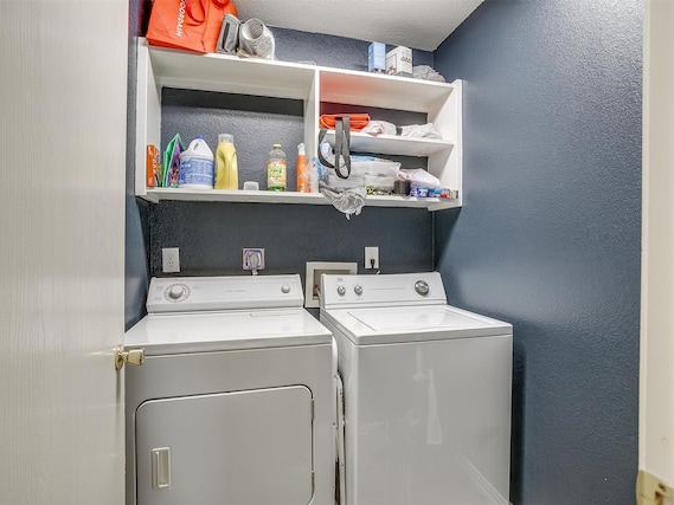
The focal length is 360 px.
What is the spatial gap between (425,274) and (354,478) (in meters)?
1.18

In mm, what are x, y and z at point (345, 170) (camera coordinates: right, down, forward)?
(42, -406, 1777)

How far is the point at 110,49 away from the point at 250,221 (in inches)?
45.6

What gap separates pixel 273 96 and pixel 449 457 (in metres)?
1.99

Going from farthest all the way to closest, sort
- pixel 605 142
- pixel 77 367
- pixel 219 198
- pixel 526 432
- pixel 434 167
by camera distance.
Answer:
pixel 434 167 → pixel 219 198 → pixel 526 432 → pixel 605 142 → pixel 77 367

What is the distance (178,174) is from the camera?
5.75 feet

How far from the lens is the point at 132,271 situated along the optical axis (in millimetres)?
1515

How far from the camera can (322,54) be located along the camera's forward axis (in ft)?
6.86

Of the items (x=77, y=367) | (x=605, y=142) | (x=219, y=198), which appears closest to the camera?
(x=77, y=367)

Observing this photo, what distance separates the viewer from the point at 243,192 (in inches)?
67.3

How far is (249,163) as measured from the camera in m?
2.02

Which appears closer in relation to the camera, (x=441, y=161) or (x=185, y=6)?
(x=185, y=6)

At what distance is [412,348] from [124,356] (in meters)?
0.99

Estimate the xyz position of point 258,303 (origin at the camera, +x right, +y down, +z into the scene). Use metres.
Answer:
(-0.41, 0.27, 1.89)

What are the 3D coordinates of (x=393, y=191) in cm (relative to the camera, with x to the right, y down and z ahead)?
(31, -34, 197)

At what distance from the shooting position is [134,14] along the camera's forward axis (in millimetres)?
1521

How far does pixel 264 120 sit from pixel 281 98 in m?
0.16

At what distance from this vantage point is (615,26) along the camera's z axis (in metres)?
1.16

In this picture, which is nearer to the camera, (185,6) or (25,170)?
(25,170)

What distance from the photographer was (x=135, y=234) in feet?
5.22

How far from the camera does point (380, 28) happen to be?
2025 mm

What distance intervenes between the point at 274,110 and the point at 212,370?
4.80ft

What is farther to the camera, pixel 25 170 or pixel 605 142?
pixel 605 142
